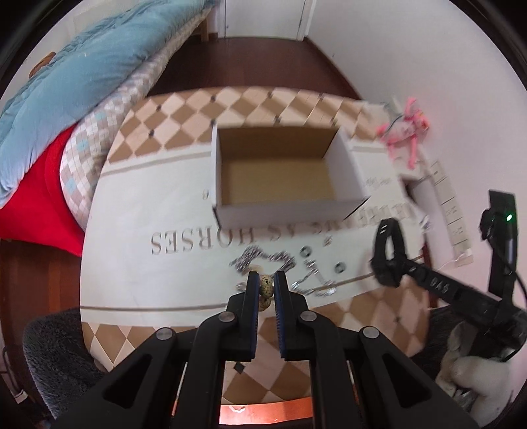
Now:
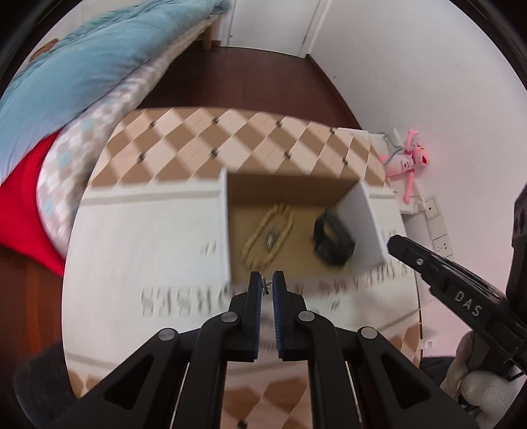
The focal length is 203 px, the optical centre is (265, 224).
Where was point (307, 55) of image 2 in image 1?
[305, 37]
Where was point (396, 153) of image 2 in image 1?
[396, 120]
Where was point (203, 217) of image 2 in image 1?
[204, 172]
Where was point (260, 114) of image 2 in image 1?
[252, 88]
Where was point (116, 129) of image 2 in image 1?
[127, 116]
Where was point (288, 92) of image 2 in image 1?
[288, 73]
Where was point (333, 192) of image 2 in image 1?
[317, 142]
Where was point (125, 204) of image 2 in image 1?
[139, 170]
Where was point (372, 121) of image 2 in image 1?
[374, 93]
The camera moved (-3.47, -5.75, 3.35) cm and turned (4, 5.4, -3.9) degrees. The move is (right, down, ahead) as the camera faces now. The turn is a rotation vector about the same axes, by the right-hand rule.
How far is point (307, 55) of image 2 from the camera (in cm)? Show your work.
Match in image 1: (305, 37)
Lens distortion: too large to triangulate
Estimated depth ≈ 164.4 cm
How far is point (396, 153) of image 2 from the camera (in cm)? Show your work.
Match in image 1: (396, 120)
Lens distortion: too large to triangulate
Estimated depth ≈ 71.9 cm
